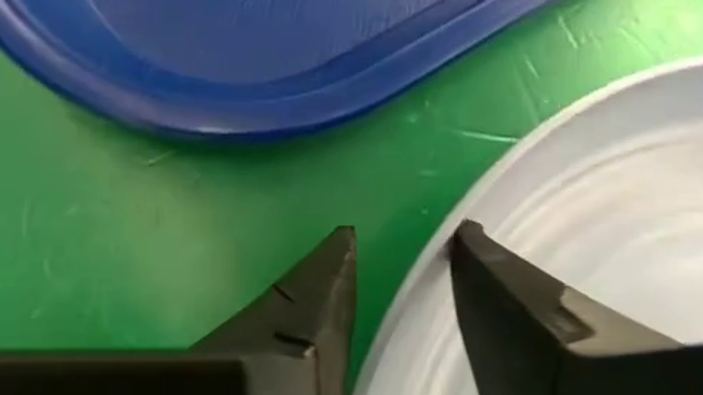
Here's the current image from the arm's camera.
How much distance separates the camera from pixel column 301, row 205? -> It's 5.1 inches away.
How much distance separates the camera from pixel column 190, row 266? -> It's 4.8 inches away.
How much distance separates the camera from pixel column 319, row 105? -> It's 4.8 inches away.
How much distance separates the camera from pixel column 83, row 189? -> It's 4.9 inches away.
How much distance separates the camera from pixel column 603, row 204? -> It's 5.0 inches away.
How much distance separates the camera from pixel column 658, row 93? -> It's 4.8 inches away.
